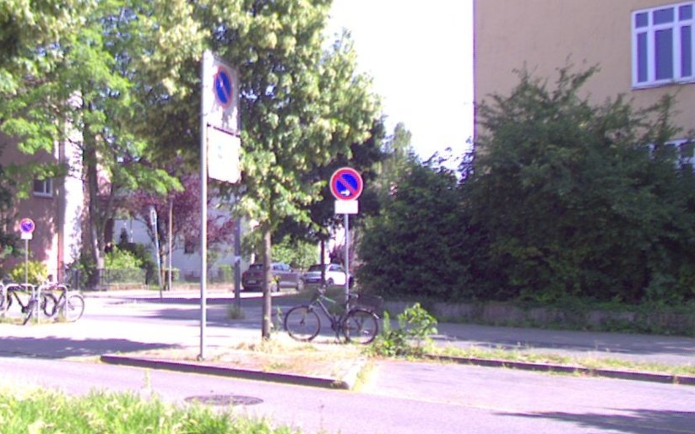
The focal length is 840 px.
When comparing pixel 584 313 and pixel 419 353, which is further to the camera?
pixel 584 313

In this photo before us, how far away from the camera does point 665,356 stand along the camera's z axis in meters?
15.5

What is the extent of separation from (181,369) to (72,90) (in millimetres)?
24184

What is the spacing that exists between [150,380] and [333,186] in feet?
18.5

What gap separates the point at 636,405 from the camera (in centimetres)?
1073

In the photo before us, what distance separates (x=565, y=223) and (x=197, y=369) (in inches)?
379

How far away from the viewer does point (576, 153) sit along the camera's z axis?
722 inches

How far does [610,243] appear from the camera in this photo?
60.4 ft

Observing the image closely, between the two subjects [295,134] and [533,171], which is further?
[533,171]

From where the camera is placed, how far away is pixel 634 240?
1811 cm

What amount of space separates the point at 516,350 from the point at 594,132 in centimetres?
475

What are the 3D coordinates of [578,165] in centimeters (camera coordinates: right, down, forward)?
(471, -105, 1898)

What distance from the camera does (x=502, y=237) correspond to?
779 inches

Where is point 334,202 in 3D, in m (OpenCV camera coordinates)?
(-0.27, -0.26, 15.62)

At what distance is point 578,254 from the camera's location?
18845 mm

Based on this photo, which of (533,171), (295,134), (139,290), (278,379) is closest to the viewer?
(278,379)

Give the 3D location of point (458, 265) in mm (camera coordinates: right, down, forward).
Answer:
(2544, 1137, 20962)

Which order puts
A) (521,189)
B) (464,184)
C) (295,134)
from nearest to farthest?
(295,134), (521,189), (464,184)

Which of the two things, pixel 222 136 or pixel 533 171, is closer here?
pixel 222 136

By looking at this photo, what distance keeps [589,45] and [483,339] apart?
11036mm

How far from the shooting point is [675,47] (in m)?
24.4

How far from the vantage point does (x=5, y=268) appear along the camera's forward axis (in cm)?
3928

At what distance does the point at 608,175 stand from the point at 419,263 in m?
4.77
